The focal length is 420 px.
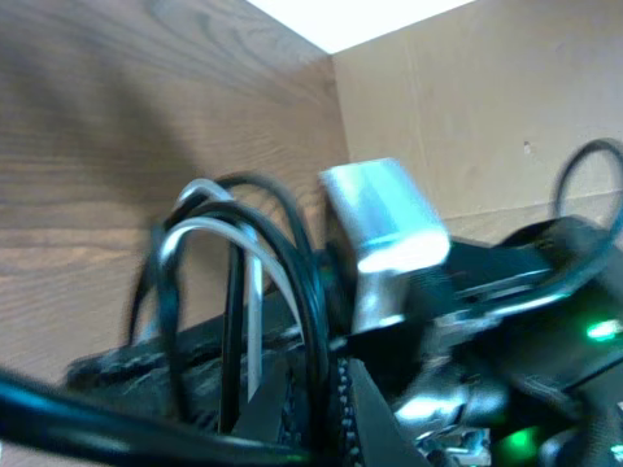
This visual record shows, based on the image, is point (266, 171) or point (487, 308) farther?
point (266, 171)

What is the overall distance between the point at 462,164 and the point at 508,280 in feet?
2.557

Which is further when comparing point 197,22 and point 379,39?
point 379,39

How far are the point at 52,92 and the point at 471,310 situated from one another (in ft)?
1.220

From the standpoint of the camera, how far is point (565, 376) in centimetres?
16.1

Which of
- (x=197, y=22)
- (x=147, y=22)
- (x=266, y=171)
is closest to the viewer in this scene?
(x=147, y=22)

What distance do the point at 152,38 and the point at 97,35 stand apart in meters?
0.075

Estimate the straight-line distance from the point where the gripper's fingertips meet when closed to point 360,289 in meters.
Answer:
0.031

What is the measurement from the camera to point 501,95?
31.58 inches

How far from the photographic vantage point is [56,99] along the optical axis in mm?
351

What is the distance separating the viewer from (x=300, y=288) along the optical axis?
3.92 inches

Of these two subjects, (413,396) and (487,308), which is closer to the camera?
(487,308)

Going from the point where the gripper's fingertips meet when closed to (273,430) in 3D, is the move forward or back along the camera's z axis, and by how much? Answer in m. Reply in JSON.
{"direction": "back", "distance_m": 0.030}

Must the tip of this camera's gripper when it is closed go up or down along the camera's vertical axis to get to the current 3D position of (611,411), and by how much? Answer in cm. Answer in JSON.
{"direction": "down", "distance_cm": 4.1}

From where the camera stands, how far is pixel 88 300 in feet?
1.152

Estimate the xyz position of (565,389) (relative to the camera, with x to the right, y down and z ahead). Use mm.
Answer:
(101, 62, 165)

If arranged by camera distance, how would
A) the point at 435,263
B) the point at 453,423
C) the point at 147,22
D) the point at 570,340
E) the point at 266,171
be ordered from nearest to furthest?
the point at 435,263 < the point at 570,340 < the point at 453,423 < the point at 147,22 < the point at 266,171

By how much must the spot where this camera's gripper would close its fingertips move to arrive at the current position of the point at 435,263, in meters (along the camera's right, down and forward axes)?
(0.033, -0.026, 0.019)

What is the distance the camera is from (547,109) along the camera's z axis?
770 mm

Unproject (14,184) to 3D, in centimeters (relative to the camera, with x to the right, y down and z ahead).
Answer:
(-21.9, -3.6, 31.2)

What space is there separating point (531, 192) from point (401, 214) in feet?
2.615

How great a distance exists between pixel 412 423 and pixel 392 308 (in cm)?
7.2

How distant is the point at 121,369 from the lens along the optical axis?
0.450 feet

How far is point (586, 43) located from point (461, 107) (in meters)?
0.230

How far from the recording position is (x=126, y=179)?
404mm

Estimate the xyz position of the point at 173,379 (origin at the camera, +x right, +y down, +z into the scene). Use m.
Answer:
(-0.045, 0.047, 0.137)

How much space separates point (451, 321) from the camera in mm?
115
